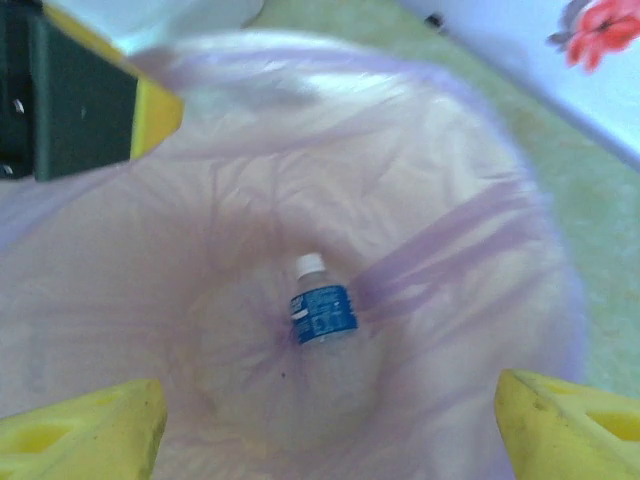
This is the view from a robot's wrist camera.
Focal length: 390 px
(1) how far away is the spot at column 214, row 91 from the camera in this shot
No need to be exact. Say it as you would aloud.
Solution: One hundred ninety-seven millimetres.
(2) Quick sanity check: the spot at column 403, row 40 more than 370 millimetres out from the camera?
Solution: Yes.
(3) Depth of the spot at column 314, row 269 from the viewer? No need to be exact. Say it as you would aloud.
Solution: Four hundred four millimetres.
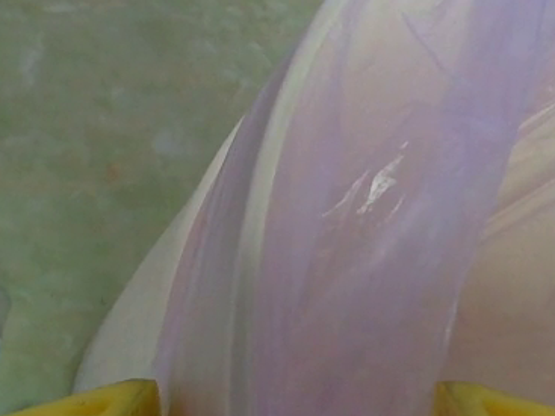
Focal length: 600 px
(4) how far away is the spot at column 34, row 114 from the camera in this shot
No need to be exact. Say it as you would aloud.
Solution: Three hundred seventy-one millimetres.
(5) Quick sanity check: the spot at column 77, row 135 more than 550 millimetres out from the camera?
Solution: No.
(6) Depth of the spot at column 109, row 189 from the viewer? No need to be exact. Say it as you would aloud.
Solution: Three hundred seventy-eight millimetres.
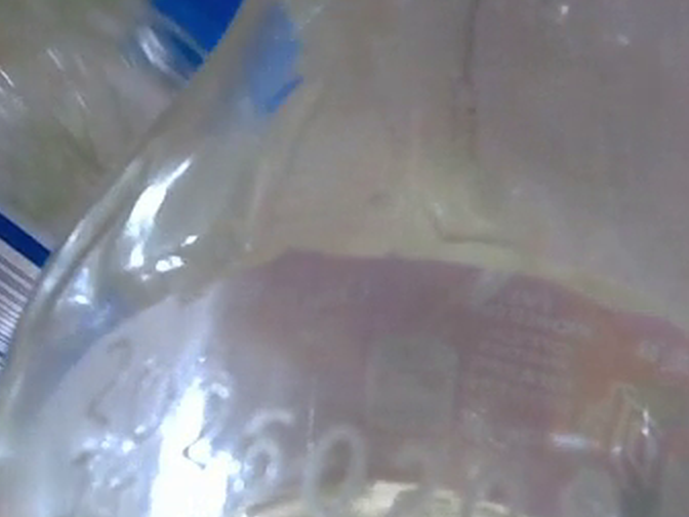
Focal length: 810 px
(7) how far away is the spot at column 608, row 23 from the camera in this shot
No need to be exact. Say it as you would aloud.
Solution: Two hundred fifty-three millimetres.
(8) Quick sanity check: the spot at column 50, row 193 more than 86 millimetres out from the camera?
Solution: Yes.
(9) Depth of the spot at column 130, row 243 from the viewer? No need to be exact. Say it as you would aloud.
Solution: Two hundred five millimetres.
